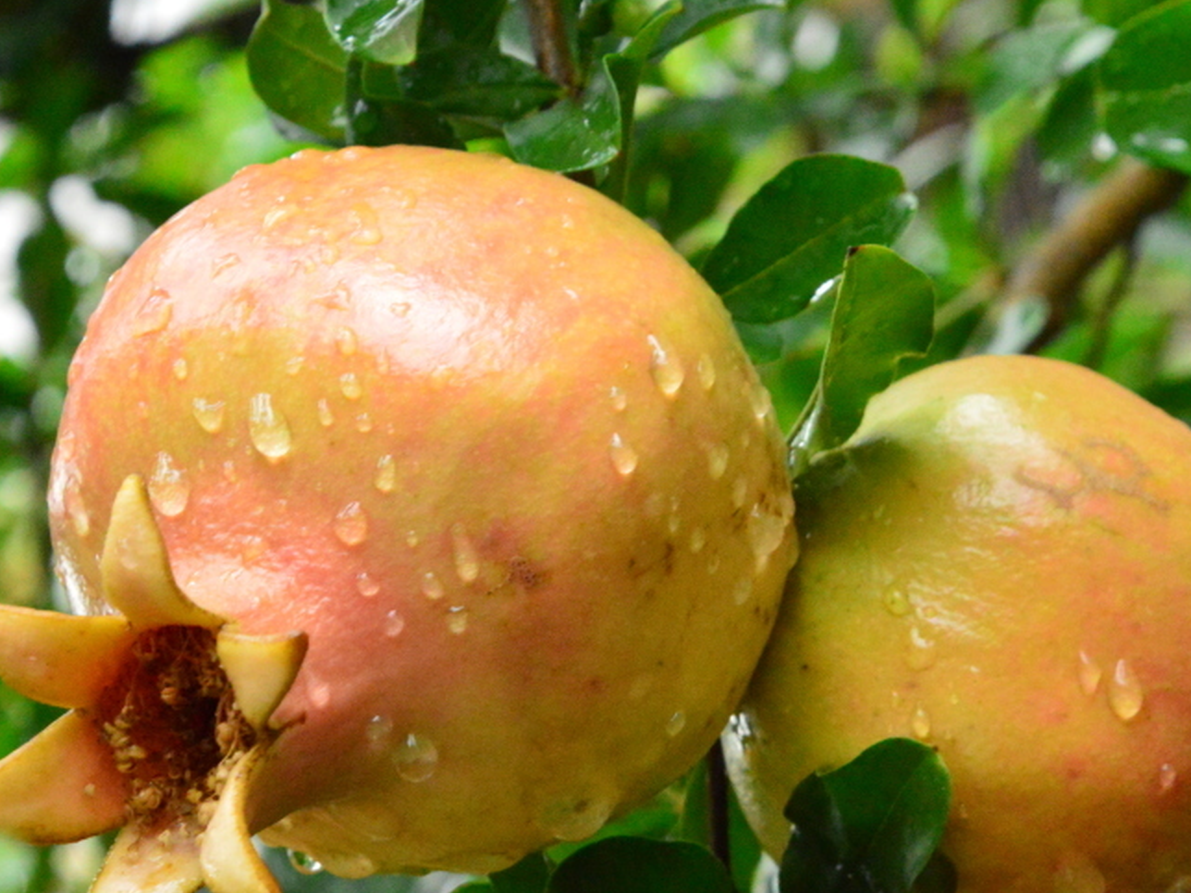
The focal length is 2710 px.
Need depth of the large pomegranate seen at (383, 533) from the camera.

about 0.275 meters

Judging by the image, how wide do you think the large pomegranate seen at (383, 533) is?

about 0.091 meters

